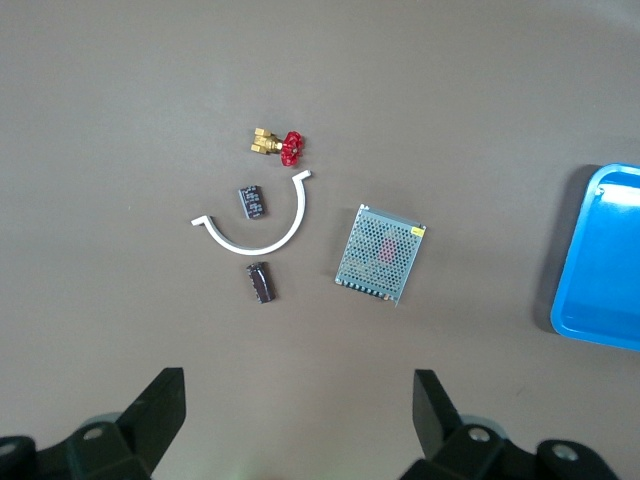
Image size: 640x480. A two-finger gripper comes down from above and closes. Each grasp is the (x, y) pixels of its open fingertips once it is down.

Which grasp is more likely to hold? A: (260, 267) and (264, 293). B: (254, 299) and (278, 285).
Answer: B

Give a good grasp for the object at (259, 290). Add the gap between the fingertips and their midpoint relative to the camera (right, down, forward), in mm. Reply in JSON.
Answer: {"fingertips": [[250, 285], [274, 276]], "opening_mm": 43, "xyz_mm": [-97, 59, 623]}

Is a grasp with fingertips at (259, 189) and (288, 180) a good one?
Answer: No

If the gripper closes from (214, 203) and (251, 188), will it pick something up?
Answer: No

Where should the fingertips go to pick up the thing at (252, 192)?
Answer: [[240, 205], [268, 196]]

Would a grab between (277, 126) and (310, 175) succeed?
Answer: No

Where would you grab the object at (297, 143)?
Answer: [[278, 146], [307, 154]]

